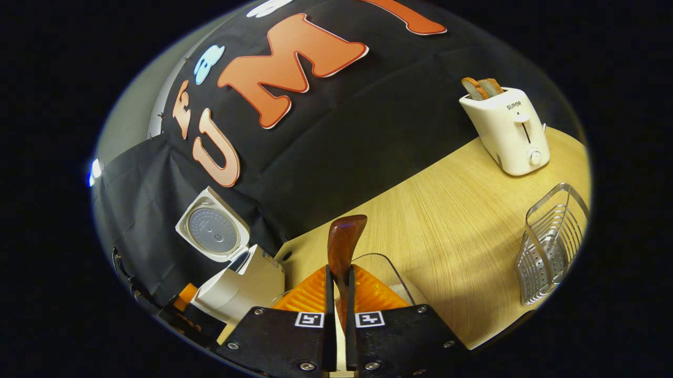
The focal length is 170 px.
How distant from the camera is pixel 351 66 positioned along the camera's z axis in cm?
28.4

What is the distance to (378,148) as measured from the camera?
416 mm

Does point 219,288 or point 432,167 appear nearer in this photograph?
point 219,288

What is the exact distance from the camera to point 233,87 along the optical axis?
13.26 inches

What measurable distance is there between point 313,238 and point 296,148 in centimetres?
35.1

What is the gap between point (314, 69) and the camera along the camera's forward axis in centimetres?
30.0

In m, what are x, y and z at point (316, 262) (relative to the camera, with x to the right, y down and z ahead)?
(-0.059, 0.221, 0.435)

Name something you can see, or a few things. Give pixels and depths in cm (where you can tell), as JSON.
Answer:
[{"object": "cooker", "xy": [239, 286], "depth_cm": 23.4}, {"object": "wire chopstick holder", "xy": [552, 247]}, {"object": "clear rice container", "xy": [391, 273]}, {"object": "wooden spoon", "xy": [344, 239]}, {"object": "wooden table", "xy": [452, 210], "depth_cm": 26.3}, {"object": "white toaster", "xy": [507, 131]}]

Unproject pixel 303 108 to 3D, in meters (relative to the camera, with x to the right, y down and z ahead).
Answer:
(-0.088, -0.242, 0.371)

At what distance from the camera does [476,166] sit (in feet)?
0.935

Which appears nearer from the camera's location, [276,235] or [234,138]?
[234,138]

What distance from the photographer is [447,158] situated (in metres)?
0.392

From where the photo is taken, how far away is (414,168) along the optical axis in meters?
0.434

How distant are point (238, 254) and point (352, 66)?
2.260 ft

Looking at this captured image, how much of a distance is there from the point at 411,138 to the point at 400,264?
33.4 centimetres

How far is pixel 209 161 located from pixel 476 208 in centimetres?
82.9

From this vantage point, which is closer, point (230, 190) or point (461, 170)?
point (461, 170)

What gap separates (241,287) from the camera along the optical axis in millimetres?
235
